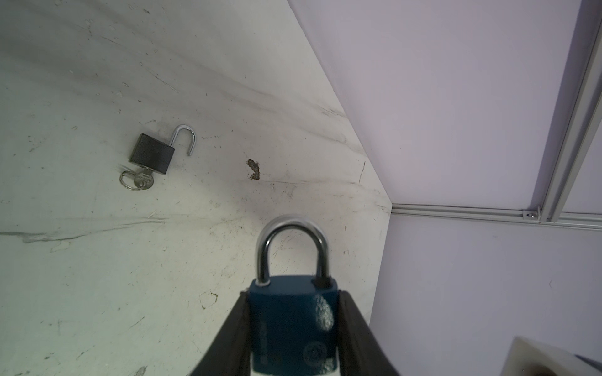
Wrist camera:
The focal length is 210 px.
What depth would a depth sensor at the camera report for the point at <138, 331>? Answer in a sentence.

It's roughly 21.0 cm from the lens.

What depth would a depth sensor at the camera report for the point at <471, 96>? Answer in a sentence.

It's roughly 41.1 cm from the lens.

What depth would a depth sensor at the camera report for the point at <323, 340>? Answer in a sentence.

It's roughly 8.4 cm from the lens.

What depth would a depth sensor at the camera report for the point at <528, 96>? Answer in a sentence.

It's roughly 37.5 cm from the lens.

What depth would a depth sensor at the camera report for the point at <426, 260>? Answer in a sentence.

It's roughly 69.0 cm from the lens.

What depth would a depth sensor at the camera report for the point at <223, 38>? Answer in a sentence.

It's roughly 28.0 cm from the lens.

